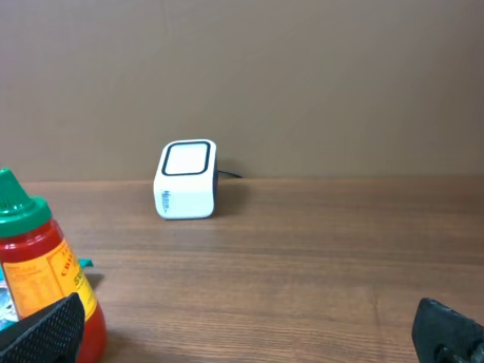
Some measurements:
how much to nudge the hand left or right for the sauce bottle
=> Estimate: 0.159 meters left.
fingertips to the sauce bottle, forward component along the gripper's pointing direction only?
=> Around 0.138 meters forward.
